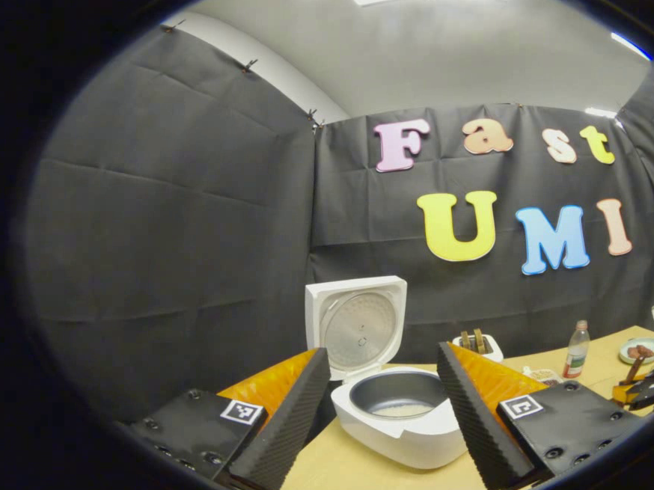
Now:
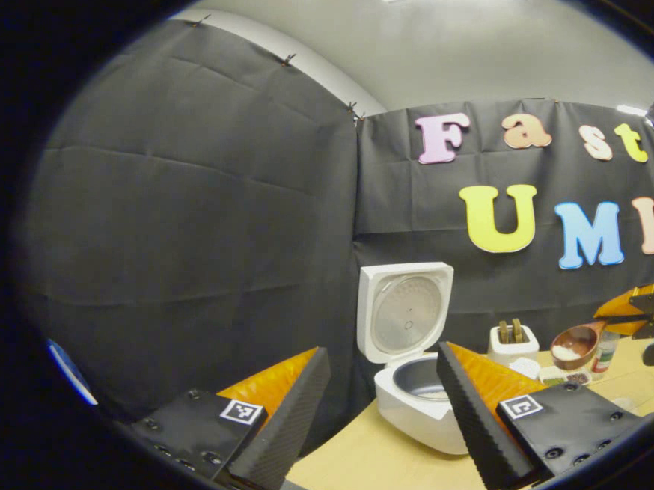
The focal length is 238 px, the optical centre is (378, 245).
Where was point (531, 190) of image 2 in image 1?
[491, 196]
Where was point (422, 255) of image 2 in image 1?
[379, 266]
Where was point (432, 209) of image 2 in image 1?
[389, 218]
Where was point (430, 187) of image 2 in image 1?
[387, 196]
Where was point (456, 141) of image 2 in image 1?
[415, 147]
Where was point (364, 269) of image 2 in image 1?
[308, 288]
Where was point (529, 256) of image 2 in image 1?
[490, 263]
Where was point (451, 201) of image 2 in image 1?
[409, 210]
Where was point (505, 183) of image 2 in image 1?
[464, 190]
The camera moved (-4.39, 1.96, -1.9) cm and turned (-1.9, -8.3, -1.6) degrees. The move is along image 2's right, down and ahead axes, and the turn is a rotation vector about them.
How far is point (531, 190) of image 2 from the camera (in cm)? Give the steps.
In image 1: (491, 196)
Lens distortion: too large to triangulate
Depth ≈ 88.7 cm
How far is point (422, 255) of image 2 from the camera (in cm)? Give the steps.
In image 1: (379, 266)
Lens distortion: small
Corrected for the turn = (379, 266) rotated by (1.9, 8.3, 1.6) degrees = (413, 259)
Disparity in x = 413 − 422 = -9 px, too small to triangulate
Depth ≈ 106.9 cm
